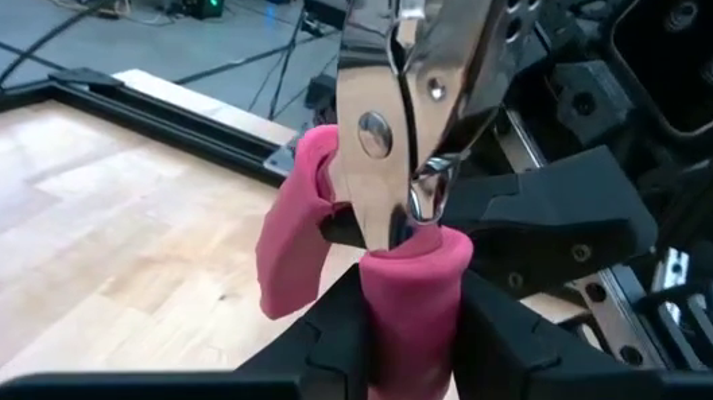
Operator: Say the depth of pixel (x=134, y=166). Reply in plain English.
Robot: Seen from the camera, pixel (x=134, y=166) lies at a depth of 47.0 centimeters.
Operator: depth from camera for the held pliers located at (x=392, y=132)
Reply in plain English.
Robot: From the viewpoint of this photo, the held pliers located at (x=392, y=132) is 7.5 centimeters away.
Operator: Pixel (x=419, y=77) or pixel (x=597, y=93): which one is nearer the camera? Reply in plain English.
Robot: Of pixel (x=419, y=77) and pixel (x=597, y=93), the one in front from the camera's view is pixel (x=419, y=77).
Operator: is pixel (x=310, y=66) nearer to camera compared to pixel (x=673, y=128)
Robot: nope
